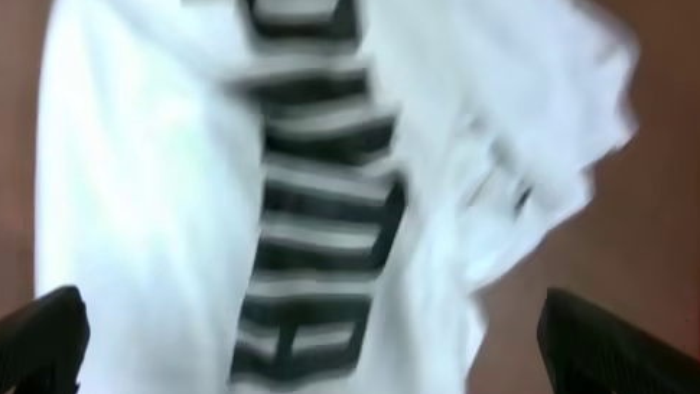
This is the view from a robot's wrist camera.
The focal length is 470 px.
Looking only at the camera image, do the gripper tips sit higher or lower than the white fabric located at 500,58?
Lower.

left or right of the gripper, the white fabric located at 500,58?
Right.

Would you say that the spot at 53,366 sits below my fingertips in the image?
Yes.

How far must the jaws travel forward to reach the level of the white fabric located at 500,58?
9.8 in.

